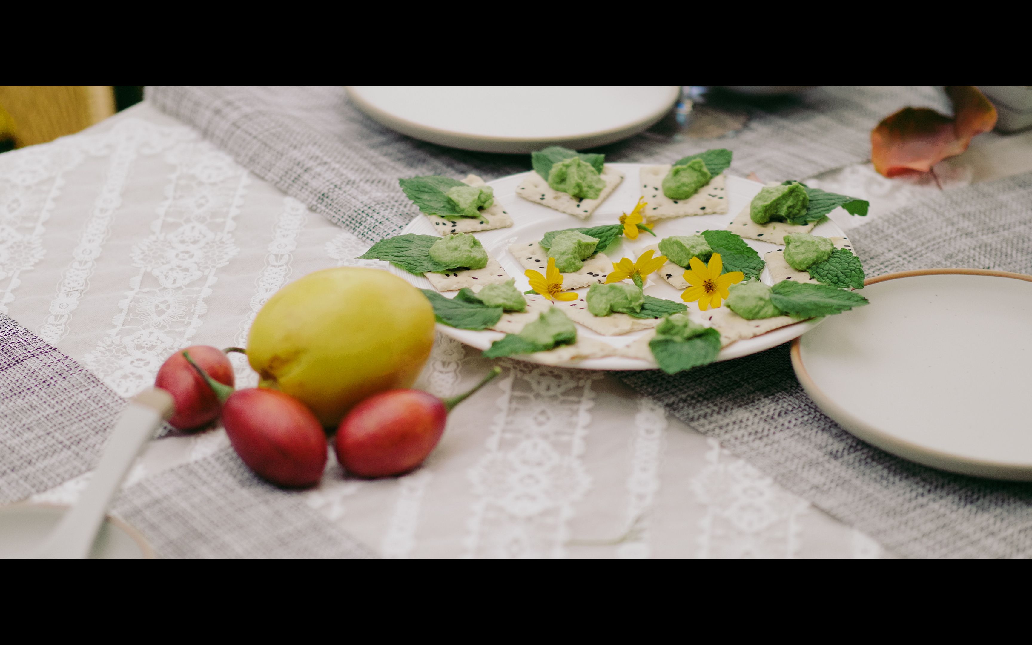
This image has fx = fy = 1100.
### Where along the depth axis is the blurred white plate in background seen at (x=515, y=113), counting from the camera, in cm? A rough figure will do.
approximately 80 centimetres

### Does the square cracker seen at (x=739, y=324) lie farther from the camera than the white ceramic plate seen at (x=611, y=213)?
no

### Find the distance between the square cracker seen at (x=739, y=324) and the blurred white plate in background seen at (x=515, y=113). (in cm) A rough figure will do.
approximately 32 centimetres

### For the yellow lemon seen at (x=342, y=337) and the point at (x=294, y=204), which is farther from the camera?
the point at (x=294, y=204)

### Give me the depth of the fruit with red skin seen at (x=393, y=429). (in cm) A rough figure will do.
approximately 49 centimetres

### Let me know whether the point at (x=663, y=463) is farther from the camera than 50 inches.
no

